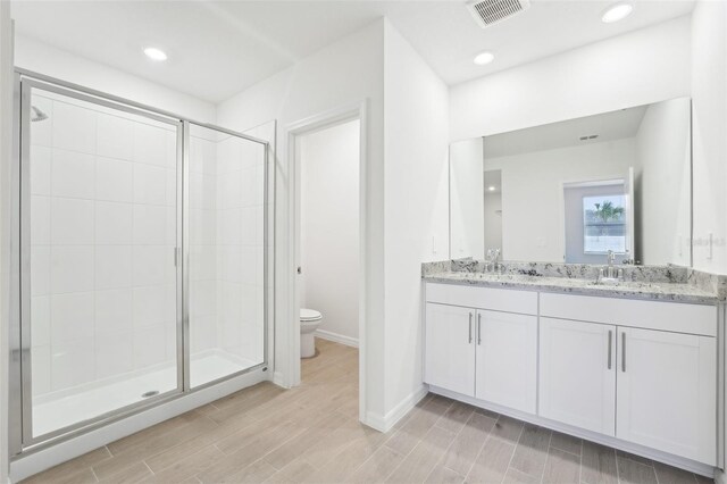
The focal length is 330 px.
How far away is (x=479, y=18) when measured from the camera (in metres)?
2.00

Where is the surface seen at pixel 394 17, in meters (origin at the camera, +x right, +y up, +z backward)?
(0.20, 1.41, -2.04)

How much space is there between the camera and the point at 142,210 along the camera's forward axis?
2766 mm

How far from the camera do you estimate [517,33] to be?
2.15m

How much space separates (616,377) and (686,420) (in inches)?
12.2

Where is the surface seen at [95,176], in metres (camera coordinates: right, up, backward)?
(-2.09, 0.51, -2.54)

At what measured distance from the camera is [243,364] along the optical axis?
2.79 m

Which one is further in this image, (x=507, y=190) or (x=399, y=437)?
(x=507, y=190)

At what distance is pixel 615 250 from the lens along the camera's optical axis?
2.24 meters

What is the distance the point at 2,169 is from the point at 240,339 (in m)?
2.44

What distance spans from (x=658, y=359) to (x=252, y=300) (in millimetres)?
2786

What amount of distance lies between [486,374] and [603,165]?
65.6 inches

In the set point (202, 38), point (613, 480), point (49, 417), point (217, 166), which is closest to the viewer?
point (613, 480)

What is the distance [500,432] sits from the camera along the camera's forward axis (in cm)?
201

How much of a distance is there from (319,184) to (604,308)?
301cm

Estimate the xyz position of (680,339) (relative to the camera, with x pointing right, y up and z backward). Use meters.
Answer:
(1.58, -0.48, -1.62)

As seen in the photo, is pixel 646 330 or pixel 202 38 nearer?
pixel 646 330

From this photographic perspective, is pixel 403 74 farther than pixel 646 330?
Yes

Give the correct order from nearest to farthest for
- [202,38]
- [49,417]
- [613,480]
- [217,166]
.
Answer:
[613,480] < [49,417] < [202,38] < [217,166]

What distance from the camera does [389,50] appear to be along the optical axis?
2.07 meters

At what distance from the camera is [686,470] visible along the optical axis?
1646mm

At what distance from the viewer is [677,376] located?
1623 mm

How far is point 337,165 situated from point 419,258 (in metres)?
1.80
